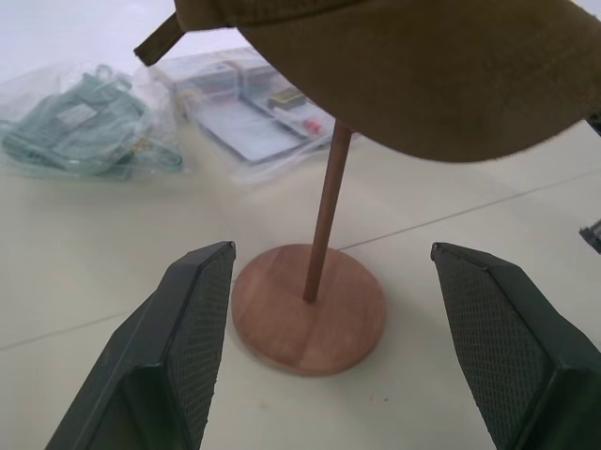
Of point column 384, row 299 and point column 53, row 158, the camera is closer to point column 384, row 299.
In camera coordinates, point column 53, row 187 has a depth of 429 millimetres.
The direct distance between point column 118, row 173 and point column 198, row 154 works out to 105 millimetres.
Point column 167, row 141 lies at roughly 451 millimetres from the camera.
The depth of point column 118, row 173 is 446 millimetres.
